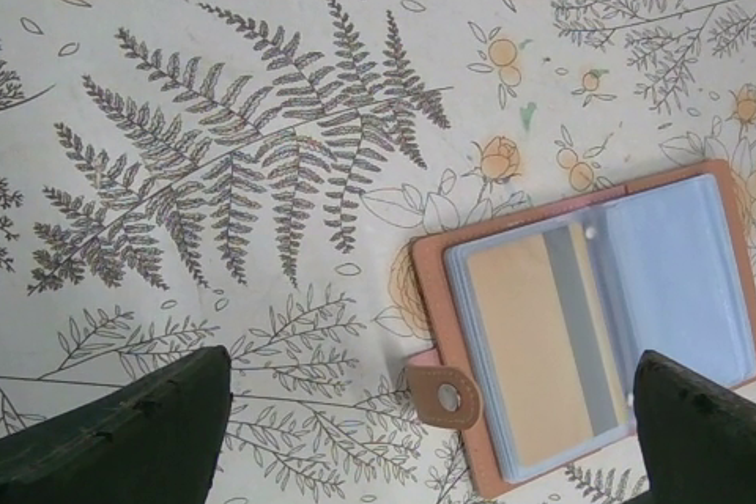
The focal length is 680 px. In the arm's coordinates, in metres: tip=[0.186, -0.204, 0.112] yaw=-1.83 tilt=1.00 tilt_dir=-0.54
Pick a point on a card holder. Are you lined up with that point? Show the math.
Card holder: at (583, 281)
Spot straight below the gripper: (320, 349)
Offset right in the image ≈ 0.105 m
Offset up in the image ≈ 0.027 m
Image right, in the arm's axes = (cos(yaw), sin(yaw)) = (cos(-1.83), sin(-1.83)) = (-0.256, -0.967)
Image up, in the arm's axes = (-sin(yaw), cos(yaw)) = (0.967, -0.256)
Move = offset right · image right + offset up · image up = 0.105 · (-0.256, -0.967) + 0.027 · (0.967, -0.256) = (-0.001, -0.108) m
New position = tip + move = (0.186, -0.204) + (-0.001, -0.108) = (0.185, -0.312) m
Distance to move = √((-0.001)² + (-0.108)²) = 0.108 m
Lined up (within 0.02 m)? 0.108 ≥ 0.02, so no
